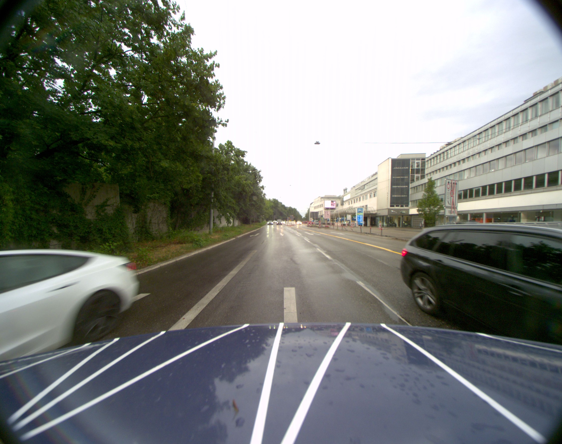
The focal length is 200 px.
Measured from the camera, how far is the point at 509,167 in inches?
1037

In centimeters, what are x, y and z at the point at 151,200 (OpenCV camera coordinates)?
(-857, -154, 1295)

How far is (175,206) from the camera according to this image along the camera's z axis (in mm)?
16349

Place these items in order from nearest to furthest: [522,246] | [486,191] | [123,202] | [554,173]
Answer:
[522,246] → [123,202] → [554,173] → [486,191]

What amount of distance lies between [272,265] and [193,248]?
20.7 ft

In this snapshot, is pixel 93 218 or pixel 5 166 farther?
pixel 93 218

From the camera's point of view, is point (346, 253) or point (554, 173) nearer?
point (346, 253)

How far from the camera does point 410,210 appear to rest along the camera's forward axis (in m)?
53.0

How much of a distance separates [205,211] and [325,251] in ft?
44.8

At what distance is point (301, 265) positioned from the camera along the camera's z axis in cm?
737

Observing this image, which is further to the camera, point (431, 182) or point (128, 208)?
point (431, 182)

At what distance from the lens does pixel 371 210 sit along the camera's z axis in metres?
61.7

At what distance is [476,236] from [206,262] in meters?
8.64

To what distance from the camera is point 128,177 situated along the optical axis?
11.2 meters

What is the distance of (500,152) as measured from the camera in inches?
1082

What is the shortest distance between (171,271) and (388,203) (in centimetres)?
5804

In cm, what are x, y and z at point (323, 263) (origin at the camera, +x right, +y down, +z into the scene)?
(156, 149, 744)

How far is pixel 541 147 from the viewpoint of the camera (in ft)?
76.7

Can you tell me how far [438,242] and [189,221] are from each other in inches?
725

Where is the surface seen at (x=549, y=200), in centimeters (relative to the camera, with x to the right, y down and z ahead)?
(2947, -259, 2177)

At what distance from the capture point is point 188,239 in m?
12.3

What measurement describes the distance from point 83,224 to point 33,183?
6.35ft

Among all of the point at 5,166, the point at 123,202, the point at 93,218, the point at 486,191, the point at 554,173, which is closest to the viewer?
the point at 5,166
